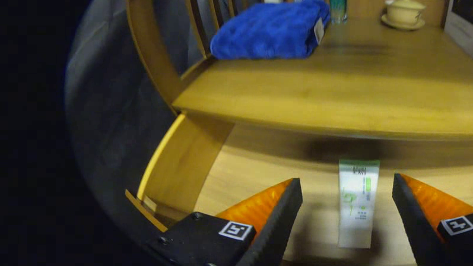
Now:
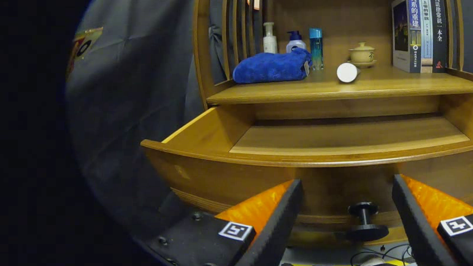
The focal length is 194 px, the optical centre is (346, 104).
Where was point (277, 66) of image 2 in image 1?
[267, 38]
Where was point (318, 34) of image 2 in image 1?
out of view
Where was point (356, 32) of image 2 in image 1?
out of view
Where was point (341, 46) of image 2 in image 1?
out of view
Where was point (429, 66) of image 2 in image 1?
out of view
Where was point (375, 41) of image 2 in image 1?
out of view
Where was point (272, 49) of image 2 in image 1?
out of view
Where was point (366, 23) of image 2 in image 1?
out of view
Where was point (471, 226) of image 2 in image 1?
on the gripper
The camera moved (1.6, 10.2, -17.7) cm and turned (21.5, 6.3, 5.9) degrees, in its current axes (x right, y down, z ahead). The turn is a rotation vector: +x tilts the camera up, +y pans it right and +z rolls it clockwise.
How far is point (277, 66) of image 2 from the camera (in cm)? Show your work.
In image 1: (267, 38)
Lens distortion: too large to triangulate
Depth ≈ 43.6 cm
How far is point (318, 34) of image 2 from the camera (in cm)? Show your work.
In image 1: out of view, so can't triangulate
Depth ≈ 59.4 cm
